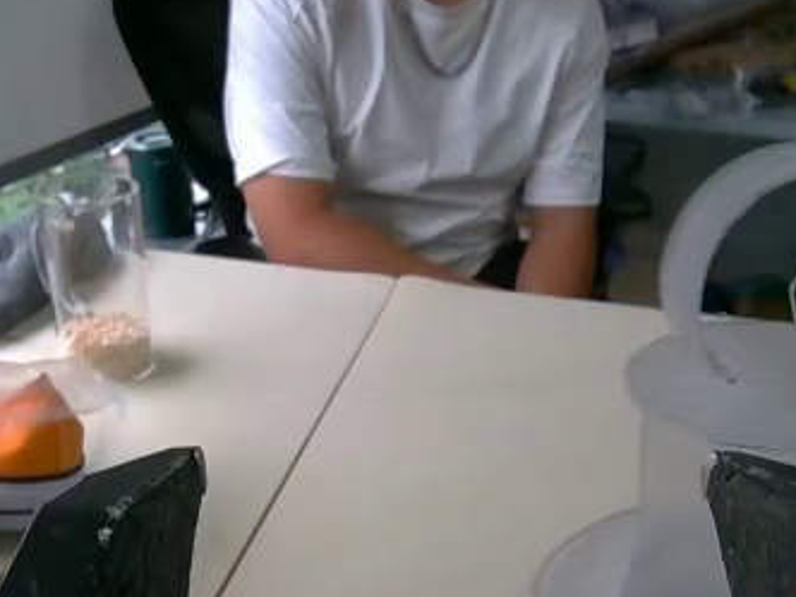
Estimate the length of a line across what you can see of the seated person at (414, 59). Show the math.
True size ≈ 41.5 cm
Endpoints: (230, 52), (606, 67)
Size in the image = √((606 − 230)² + (67 − 52)²) = 376 px
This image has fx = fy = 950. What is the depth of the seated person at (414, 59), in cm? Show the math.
Depth = focal length × true size ÷ size in the image = 950 × 41.5 ÷ 376 = 104.9 cm
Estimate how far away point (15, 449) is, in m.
0.437
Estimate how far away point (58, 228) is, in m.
0.571
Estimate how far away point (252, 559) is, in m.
0.464
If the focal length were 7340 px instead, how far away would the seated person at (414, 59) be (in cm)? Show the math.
Depth = focal length × true size ÷ size in the image = 7340 × 41.5 ÷ 376 = 810.1 cm
